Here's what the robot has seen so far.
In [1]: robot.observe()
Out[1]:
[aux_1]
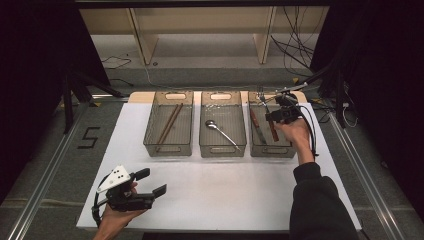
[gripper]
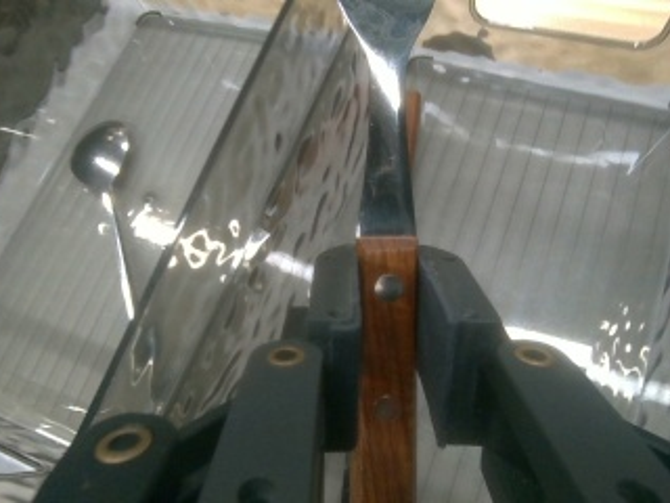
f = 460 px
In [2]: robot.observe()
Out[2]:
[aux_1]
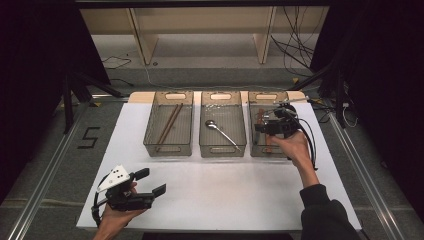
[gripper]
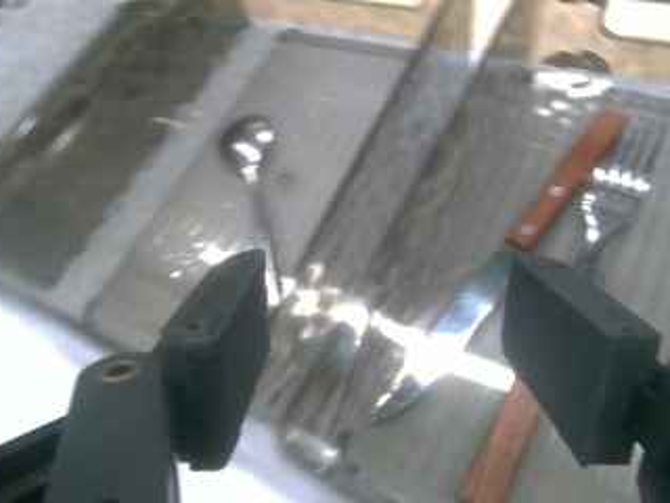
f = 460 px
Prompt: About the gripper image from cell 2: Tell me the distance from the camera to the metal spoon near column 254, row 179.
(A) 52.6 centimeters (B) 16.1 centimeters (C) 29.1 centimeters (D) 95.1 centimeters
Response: C

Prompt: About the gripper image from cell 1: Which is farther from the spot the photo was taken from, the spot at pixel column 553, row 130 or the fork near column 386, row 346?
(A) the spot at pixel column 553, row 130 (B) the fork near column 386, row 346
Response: A

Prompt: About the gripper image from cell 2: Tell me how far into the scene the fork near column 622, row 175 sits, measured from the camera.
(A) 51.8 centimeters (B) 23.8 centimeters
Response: B

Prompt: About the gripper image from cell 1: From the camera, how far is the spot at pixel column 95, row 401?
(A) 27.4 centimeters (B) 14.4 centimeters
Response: B

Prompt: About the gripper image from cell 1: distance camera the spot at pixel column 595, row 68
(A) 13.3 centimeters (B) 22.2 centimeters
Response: B

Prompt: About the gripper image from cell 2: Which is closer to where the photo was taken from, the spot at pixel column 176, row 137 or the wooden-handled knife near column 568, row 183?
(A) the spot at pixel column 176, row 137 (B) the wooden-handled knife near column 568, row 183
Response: B

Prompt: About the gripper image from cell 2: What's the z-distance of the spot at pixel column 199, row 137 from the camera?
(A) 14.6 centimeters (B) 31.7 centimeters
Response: B

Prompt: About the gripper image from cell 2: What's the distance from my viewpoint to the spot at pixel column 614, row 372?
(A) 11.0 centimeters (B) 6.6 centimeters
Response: B

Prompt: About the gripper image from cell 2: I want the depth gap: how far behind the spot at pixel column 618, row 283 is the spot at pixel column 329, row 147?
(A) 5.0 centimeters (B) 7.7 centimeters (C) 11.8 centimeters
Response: B

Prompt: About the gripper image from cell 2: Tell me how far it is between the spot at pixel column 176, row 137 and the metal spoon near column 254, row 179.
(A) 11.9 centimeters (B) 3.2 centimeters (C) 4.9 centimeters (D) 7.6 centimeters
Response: D

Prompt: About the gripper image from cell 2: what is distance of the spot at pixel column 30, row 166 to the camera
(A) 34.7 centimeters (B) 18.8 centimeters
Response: A

